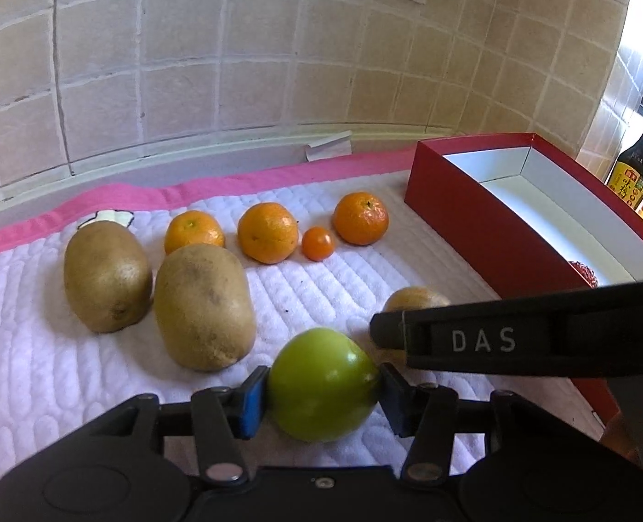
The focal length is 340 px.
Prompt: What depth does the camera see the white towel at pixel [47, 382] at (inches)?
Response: About 4.9 inches.

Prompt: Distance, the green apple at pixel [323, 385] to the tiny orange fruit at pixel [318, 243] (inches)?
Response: Close to 5.0 inches.

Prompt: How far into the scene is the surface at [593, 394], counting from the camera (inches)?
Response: Roughly 6.4 inches.

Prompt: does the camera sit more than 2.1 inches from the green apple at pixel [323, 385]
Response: yep

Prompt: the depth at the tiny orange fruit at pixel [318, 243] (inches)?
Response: About 9.0 inches.

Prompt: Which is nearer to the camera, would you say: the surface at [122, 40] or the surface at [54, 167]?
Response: The surface at [122, 40] is nearer.

